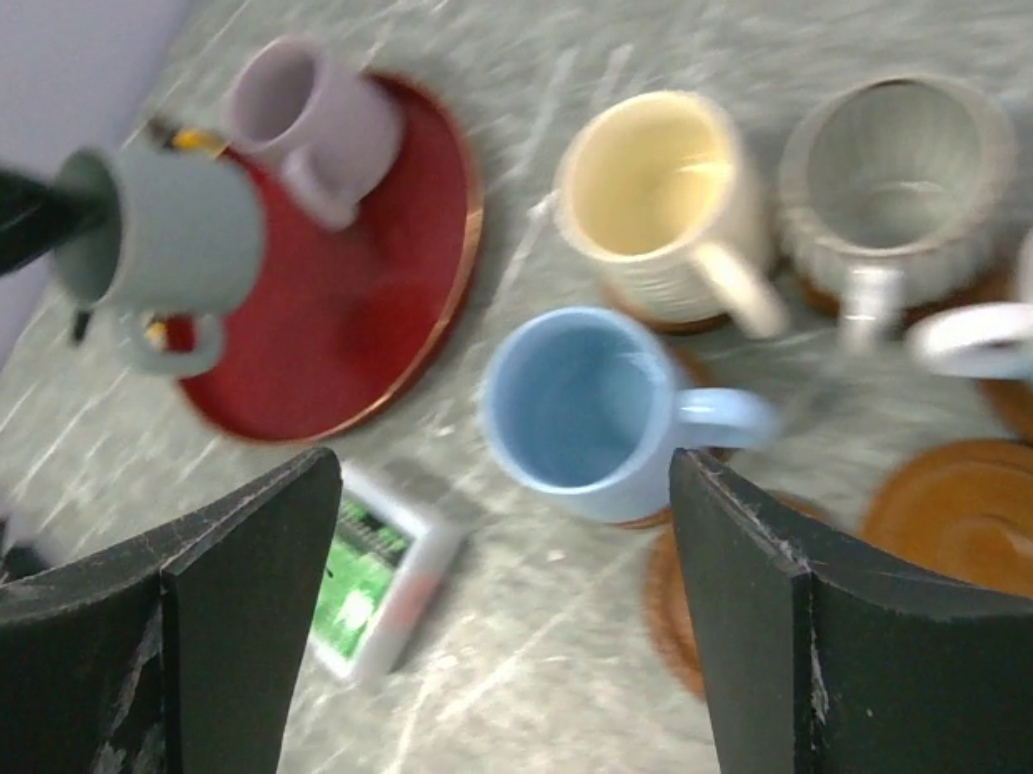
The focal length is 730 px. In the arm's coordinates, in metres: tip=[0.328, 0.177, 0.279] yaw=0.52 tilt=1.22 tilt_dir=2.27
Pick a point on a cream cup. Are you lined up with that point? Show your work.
Cream cup: at (652, 182)
Where the gripper would land if it went straight down: (747, 547)
Error right in the picture ≈ -0.026 m
Error up in the picture ≈ 0.200 m
Picture right, in the arm's axes = (cos(yaw), sin(yaw)) = (cos(0.52), sin(0.52)) = (0.868, 0.497)
Picture up, in the arm's axes = (-sin(yaw), cos(yaw)) = (-0.497, 0.868)
Move = error right × picture right + error up × picture up = -0.026 × (0.868, 0.497) + 0.200 × (-0.497, 0.868) = (-0.122, 0.161) m
New position = tip + move = (0.328, 0.177) + (-0.122, 0.161) = (0.206, 0.338) m
Distance to move = √((-0.122)² + 0.161²) = 0.202 m
Lined up (within 0.02 m)? 0.202 ≥ 0.02, so no
